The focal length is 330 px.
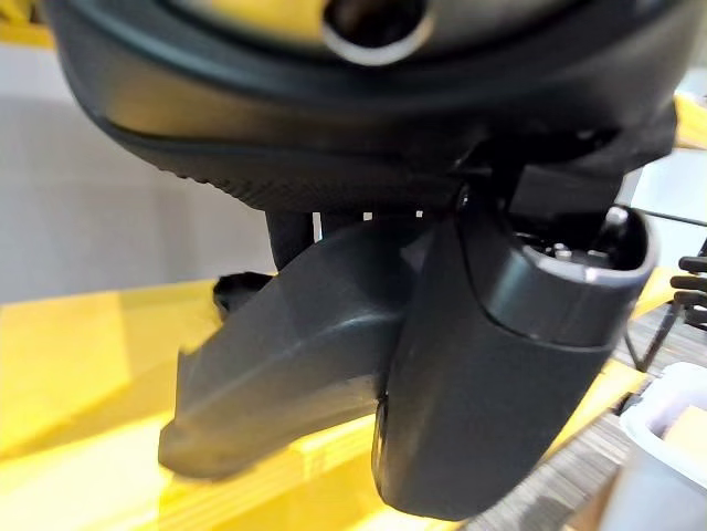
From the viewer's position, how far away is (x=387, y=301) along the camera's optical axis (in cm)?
8.4

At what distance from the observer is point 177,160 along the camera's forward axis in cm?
6.2

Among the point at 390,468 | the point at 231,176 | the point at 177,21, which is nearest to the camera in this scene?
the point at 177,21

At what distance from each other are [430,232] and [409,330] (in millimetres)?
28

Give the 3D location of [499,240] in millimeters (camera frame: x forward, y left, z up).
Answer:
(61, -24, 8)

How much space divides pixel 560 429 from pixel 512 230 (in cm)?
4.8

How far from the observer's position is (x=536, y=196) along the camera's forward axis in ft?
0.202

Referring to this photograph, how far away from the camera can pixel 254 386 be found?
0.101 m

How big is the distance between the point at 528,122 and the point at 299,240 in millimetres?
85

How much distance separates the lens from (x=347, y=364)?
9.1cm

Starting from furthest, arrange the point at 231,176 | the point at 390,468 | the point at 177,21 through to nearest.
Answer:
the point at 390,468
the point at 231,176
the point at 177,21

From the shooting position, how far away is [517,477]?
8.6cm

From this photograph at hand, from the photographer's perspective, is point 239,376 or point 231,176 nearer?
point 231,176

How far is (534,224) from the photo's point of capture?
0.213 ft

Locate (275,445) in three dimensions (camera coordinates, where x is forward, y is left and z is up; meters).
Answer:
(0.131, 0.035, -0.062)

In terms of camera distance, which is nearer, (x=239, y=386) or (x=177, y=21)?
(x=177, y=21)

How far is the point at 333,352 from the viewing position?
8.9 centimetres

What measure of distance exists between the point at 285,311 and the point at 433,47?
0.243 feet

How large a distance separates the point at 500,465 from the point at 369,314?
4.8cm

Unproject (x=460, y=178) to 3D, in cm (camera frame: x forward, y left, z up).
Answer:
(6.6, -1.8, 2.1)

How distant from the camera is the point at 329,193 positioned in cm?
7.5

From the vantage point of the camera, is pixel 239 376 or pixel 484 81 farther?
pixel 239 376
